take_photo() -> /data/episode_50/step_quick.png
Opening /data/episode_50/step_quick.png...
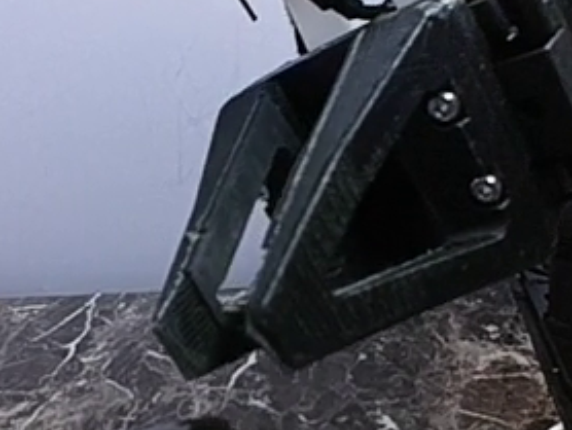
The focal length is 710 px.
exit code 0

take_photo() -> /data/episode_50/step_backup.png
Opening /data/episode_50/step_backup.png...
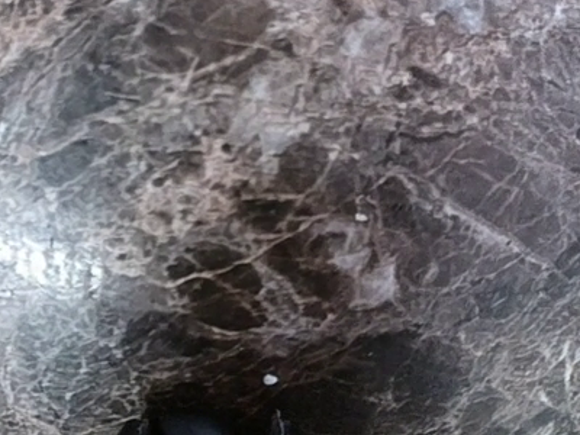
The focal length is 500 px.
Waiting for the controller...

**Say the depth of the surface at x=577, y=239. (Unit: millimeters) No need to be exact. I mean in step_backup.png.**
around 93mm

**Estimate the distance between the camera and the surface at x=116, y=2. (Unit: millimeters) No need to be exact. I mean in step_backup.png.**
around 71mm

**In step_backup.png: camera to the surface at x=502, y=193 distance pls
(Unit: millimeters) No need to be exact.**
around 88mm

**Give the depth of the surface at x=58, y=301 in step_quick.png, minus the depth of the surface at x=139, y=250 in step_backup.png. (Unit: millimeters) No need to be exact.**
620mm

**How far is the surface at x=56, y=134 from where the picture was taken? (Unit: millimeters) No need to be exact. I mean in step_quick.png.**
around 760mm

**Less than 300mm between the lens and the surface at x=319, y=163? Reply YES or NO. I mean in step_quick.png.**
YES

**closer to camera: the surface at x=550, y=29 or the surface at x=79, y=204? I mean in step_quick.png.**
the surface at x=550, y=29

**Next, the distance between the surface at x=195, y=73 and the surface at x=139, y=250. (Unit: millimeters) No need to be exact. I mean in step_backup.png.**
around 32mm

